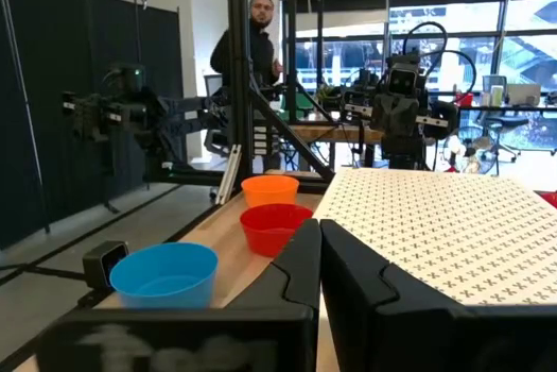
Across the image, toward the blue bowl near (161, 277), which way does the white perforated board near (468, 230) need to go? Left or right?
left

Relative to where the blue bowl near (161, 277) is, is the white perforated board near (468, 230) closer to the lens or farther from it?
closer

